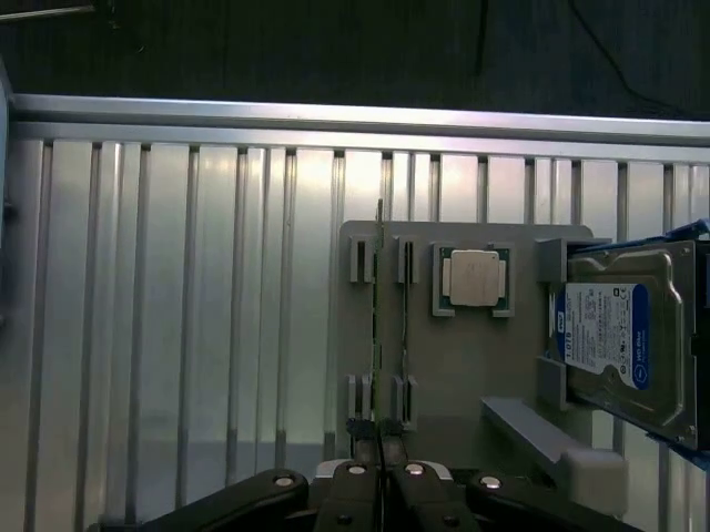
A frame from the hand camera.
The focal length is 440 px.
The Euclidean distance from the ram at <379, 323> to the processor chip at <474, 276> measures 8.2 cm.
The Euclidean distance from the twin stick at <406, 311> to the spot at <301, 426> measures 12.5 cm.
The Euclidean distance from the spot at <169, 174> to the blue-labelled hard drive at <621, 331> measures 34.5 cm.
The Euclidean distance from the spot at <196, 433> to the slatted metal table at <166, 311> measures 10.1 cm.
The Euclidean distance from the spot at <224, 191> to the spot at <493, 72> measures 113.1 cm.
